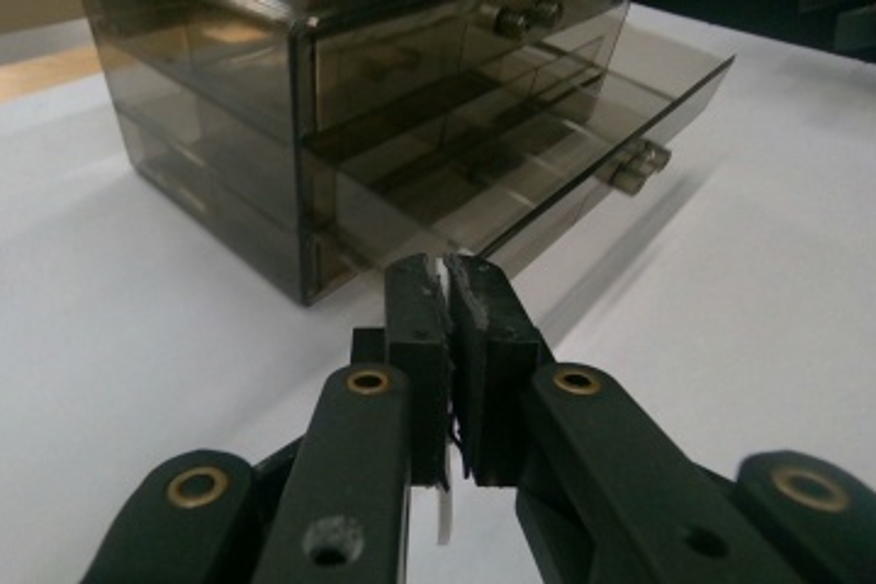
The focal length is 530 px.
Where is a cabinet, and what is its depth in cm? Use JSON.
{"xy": [222, 110], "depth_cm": 17.6}
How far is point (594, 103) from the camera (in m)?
0.297
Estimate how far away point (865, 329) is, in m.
0.219
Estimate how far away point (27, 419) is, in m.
0.166
